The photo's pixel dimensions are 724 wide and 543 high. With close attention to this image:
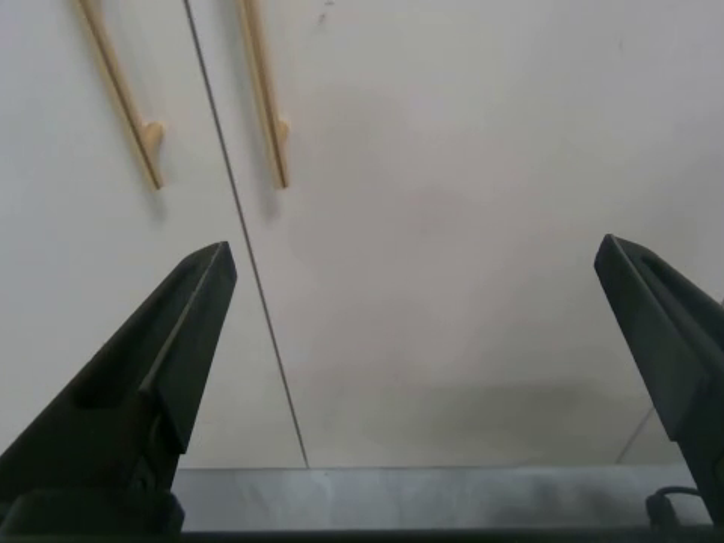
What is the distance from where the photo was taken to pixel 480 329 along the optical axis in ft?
1.483

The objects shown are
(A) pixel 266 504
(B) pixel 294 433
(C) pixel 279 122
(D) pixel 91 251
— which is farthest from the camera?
(A) pixel 266 504

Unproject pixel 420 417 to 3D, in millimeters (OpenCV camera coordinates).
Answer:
(68, 170, 568)

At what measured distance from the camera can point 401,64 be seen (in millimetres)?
285

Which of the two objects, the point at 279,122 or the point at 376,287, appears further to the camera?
the point at 376,287

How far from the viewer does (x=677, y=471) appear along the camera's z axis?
2.430 ft

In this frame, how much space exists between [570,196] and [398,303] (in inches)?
6.52

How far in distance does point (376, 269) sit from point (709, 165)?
248 mm

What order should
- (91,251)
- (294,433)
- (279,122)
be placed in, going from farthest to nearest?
(294,433), (91,251), (279,122)

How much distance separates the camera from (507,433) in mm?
589

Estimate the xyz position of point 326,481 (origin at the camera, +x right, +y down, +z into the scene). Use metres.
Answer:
(-0.056, 0.332, 0.772)

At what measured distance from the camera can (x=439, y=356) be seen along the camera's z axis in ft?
1.583

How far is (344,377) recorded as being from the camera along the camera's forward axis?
1.683 ft

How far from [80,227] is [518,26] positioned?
33.3 centimetres

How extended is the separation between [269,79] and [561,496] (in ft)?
2.397

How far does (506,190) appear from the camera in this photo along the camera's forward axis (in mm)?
344

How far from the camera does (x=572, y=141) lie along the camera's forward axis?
0.315 metres

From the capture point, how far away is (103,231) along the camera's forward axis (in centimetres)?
38.2

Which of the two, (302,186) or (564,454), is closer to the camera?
(302,186)

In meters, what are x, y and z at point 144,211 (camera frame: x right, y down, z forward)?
(-0.160, -0.043, 0.368)

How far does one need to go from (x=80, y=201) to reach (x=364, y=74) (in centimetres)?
22.6

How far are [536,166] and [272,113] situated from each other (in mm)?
176

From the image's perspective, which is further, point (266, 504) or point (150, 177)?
point (266, 504)
